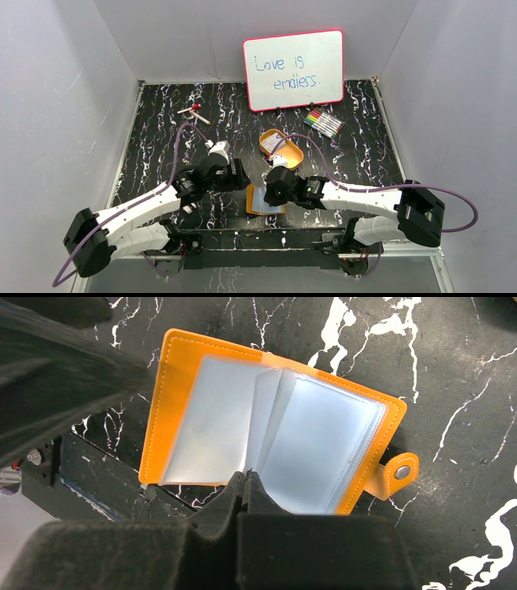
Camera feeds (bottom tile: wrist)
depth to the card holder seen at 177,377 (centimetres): 14.6
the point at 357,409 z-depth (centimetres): 15.7
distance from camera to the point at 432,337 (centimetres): 14.8
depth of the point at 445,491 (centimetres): 16.5
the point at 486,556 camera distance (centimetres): 16.6
